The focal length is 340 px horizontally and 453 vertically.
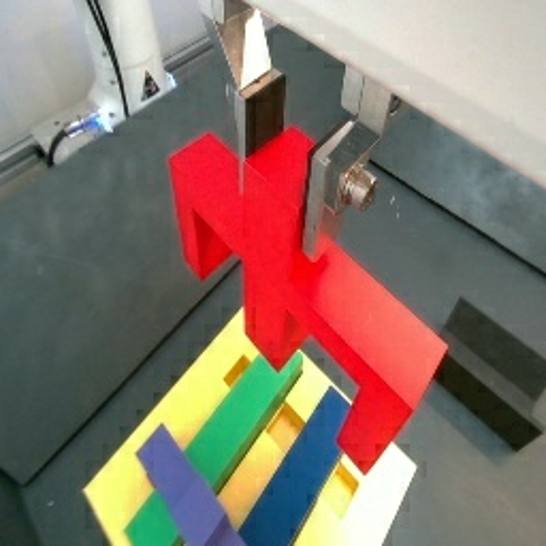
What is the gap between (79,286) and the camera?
0.396 metres

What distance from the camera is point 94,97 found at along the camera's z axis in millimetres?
601

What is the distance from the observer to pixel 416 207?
581 millimetres

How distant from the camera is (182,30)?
91.4 centimetres

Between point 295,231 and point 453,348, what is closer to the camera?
point 295,231

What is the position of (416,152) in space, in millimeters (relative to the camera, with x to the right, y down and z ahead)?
(269, -165, 595)

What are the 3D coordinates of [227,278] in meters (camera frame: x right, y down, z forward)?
(-0.060, 0.003, 0.509)

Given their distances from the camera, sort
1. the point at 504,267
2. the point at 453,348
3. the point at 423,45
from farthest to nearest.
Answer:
the point at 504,267, the point at 453,348, the point at 423,45

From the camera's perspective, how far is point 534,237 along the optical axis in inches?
19.93

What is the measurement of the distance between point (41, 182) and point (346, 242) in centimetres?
42.2

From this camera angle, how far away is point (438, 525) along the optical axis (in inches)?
13.63

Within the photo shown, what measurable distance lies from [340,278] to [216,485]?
21.7cm

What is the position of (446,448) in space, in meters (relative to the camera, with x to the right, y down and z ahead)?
(0.209, 0.151, 0.384)

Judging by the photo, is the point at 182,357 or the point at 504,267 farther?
the point at 504,267

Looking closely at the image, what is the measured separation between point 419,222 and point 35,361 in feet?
1.868

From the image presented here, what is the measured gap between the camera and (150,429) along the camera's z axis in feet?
1.128

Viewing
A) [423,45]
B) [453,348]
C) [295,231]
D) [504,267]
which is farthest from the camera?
[504,267]

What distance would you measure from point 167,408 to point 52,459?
15.5 cm

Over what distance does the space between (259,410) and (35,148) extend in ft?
2.246

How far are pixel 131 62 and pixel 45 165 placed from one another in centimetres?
33.5

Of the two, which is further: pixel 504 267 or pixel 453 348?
pixel 504 267

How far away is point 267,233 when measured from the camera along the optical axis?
15.1cm

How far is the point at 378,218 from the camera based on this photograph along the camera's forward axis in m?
0.569
